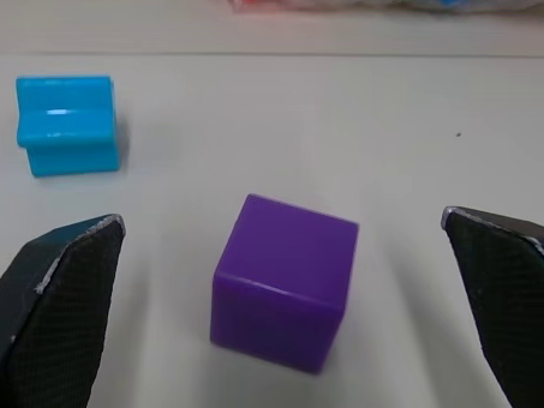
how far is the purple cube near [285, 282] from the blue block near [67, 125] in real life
9.2cm
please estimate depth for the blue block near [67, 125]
14.6cm
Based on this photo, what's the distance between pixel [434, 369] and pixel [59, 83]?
13.7cm
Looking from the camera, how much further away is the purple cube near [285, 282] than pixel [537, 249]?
2.5cm
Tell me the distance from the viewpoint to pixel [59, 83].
14.7cm
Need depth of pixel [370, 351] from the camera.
11.9cm
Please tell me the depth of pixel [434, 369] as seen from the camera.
11.7cm
